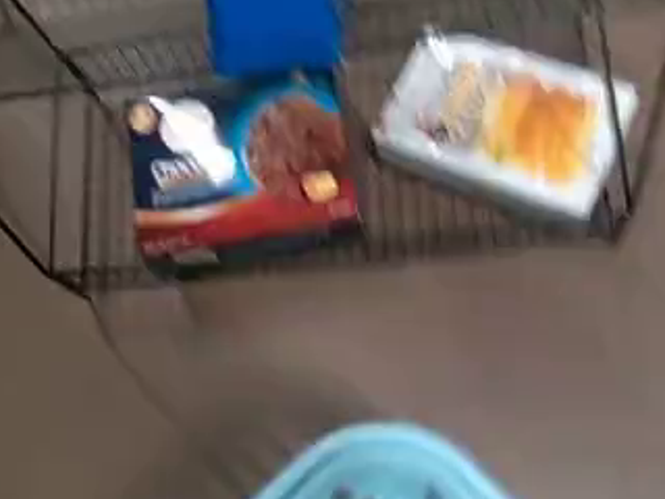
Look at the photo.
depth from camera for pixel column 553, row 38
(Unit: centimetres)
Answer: I'd say 62.7 cm.
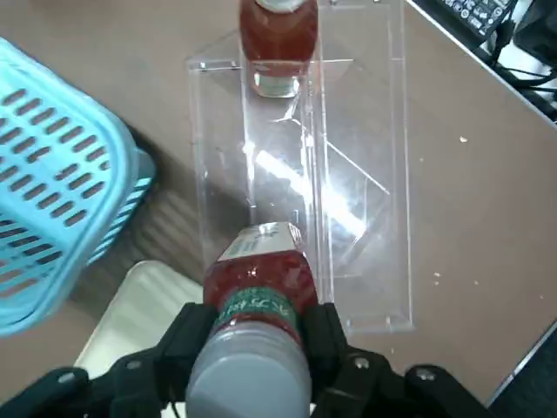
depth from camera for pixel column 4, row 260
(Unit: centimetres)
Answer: I'd say 37.1 cm.
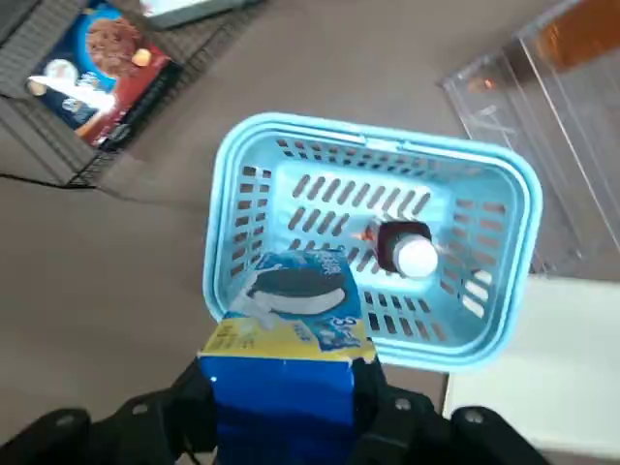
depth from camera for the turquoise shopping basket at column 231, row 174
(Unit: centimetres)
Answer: I'd say 38.0 cm.
